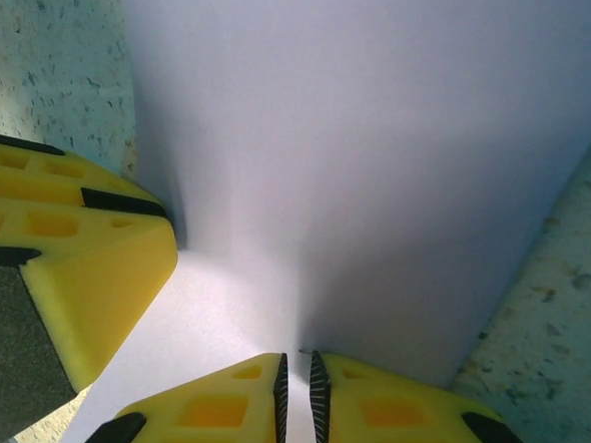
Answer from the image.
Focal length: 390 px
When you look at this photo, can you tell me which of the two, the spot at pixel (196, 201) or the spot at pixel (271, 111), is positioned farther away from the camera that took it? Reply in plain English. That would be the spot at pixel (196, 201).
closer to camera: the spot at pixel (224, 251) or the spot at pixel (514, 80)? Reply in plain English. The spot at pixel (514, 80) is closer.
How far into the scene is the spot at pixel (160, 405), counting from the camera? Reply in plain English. Somewhere near 65 millimeters.
